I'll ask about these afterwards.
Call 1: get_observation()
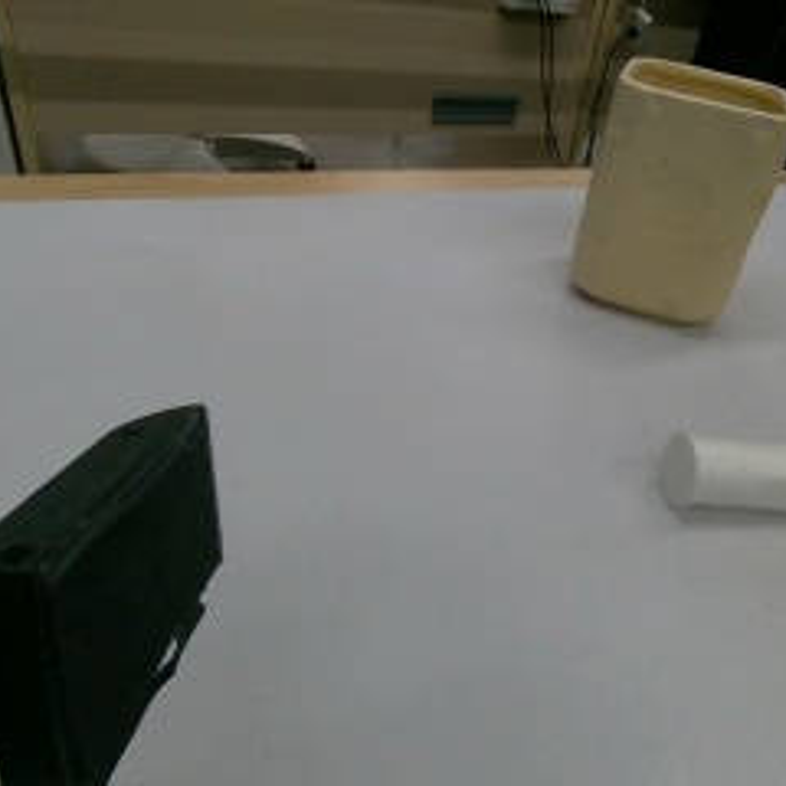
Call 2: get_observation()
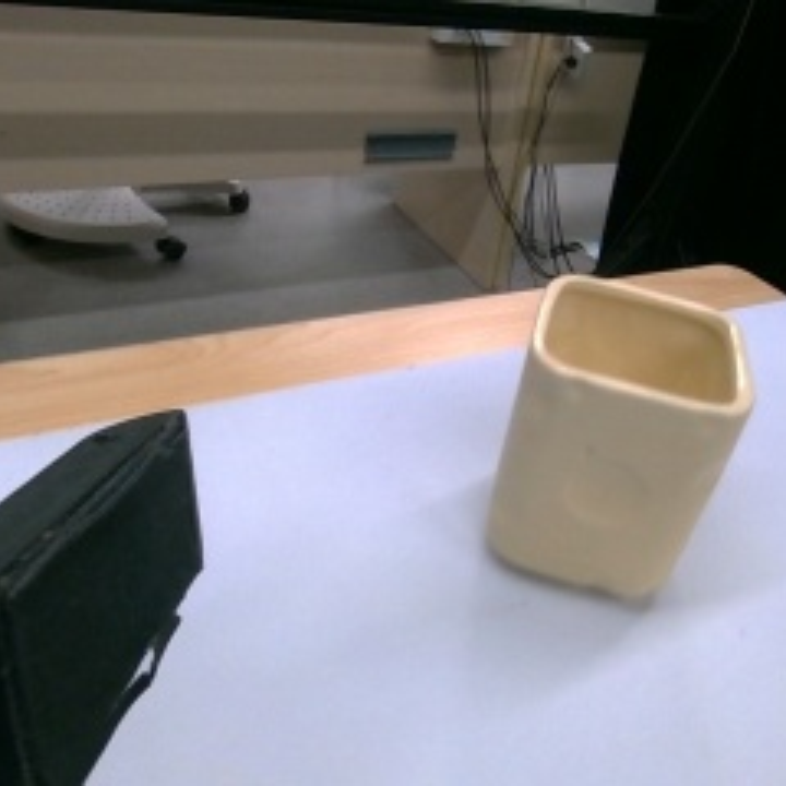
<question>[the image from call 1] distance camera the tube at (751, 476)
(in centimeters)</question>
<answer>24.7</answer>
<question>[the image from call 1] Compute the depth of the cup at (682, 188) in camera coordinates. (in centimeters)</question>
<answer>32.3</answer>
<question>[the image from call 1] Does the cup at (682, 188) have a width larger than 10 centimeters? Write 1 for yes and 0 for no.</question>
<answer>0</answer>
